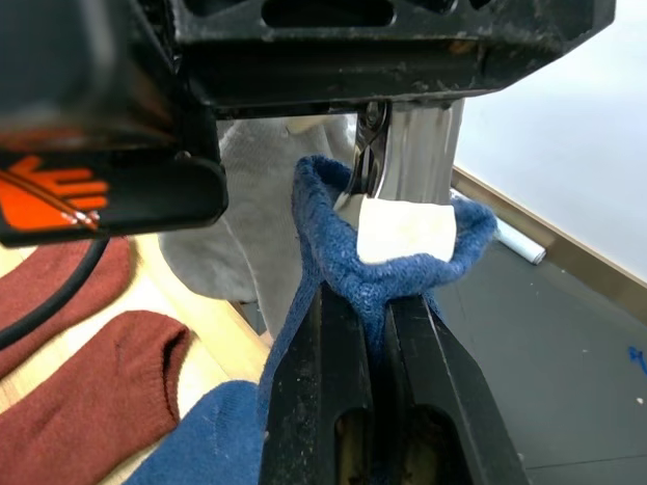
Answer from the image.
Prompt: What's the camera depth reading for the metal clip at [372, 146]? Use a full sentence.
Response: Relative to the camera, the metal clip at [372, 146] sits at a depth of 7.7cm.

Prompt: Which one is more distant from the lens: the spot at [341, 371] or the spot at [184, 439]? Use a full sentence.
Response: Between the spot at [341, 371] and the spot at [184, 439], the greater distance from the camera belongs to the spot at [184, 439].

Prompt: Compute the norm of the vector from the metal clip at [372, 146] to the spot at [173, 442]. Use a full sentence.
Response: The spot at [173, 442] lies at a distance from the metal clip at [372, 146] of about 25.0cm.

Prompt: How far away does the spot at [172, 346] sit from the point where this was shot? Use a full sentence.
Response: By my estimate, the spot at [172, 346] is 29.2cm from the camera.

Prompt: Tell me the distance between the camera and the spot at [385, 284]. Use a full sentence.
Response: The estimated depth of the spot at [385, 284] from the camera is 7.1cm.

